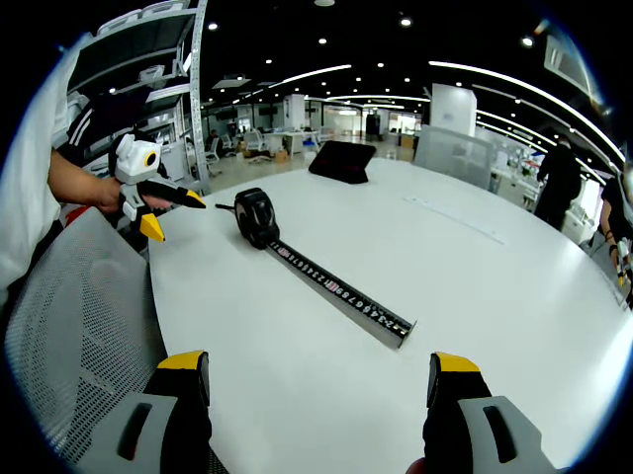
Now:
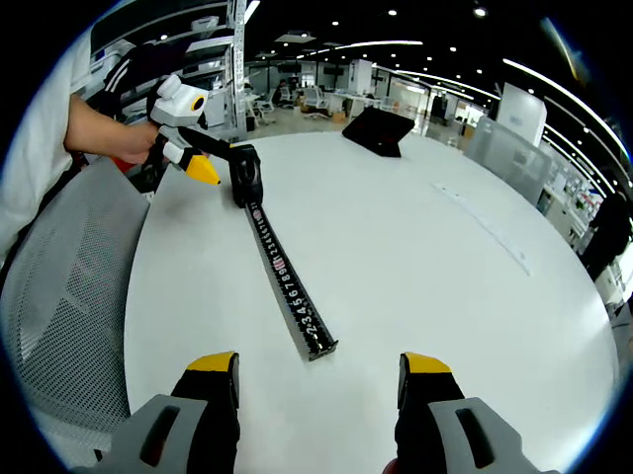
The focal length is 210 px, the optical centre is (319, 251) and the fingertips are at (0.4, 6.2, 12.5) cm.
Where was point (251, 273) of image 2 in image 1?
[306, 301]
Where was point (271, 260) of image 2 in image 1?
[323, 285]
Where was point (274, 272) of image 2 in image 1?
[332, 293]
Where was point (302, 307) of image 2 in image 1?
[373, 311]
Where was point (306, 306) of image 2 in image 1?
[376, 310]
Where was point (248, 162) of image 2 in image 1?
[265, 203]
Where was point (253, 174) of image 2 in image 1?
[270, 215]
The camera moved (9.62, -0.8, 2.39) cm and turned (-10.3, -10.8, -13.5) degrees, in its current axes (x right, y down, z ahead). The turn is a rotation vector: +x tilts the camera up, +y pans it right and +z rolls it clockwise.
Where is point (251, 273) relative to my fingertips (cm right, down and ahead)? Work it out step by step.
In image 1: (306, 301)
Lens distortion: small
Without the rotation = (306, 301) rotated by (10.3, 10.8, 13.5) degrees = (339, 263)
Disparity in x = 339 - 251 = 88 px
Pixels from centre = 339 - 319 = 20 px
Depth = (focal length * move right - pixels from centre * move ahead) / disparity = (210 * 9.62 - 20 * 2.39) / 88 = (2020.2 - 47.8) / 88 = 1972.4 / 88 = 22.4 cm
Right of the camera ≈ -7.6 cm
Down from the camera ≈ 2.4 cm
From the fingertips = (right, down, depth) - fingertips = (-7.6, 2.4, 22.4) - (0.4, 6.2, 12.5) = (-8.0, -3.8, 9.9) cm
Would the fingertips close on that exact spot? no
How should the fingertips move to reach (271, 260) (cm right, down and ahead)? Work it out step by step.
In image 1: (323, 285)
Lens distortion: small
Without the rotation = (323, 285) rotated by (10.3, 10.8, 13.5) degrees = (359, 252)
Disparity in x = 359 - 271 = 88 px
Pixels from centre = 359 - 319 = 40 px
Depth = (focal length * move right - pixels from centre * move ahead) / disparity = (210 * 9.62 - 40 * 2.39) / 88 = (2020.2 - 95.6) / 88 = 1924.6 / 88 = 21.9 cm
Right of the camera = (x - centre x) * depth / focal length = (271 - 319) * 21.9 / 210 = -5.0 cm
Down from the camera = (y - centre y) * depth / focal length = (260 - 251) * 21.9 / 210 = 0.9 cm
From the fingertips = (right, down, depth) - fingertips = (-5.0, 0.9, 21.9) - (0.4, 6.2, 12.5) = (-5.4, -5.3, 9.4) cm
Would the fingertips close on that exact spot? no
